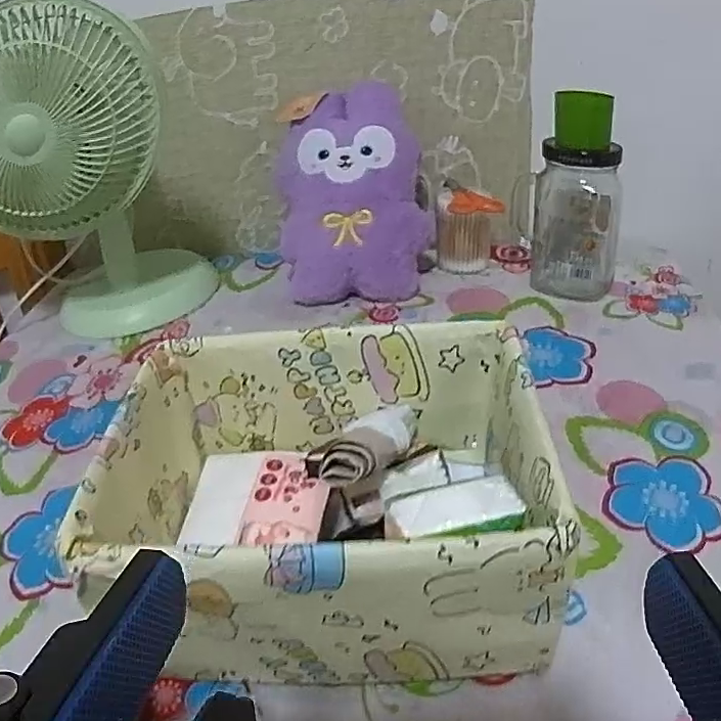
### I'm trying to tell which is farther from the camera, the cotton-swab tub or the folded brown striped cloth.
the cotton-swab tub

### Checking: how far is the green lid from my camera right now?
48cm

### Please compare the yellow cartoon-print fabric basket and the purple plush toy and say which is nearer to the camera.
the yellow cartoon-print fabric basket

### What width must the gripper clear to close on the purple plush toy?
12cm

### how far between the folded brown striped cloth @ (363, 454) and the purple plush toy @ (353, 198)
34cm

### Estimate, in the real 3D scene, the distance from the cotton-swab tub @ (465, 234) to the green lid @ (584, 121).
16cm

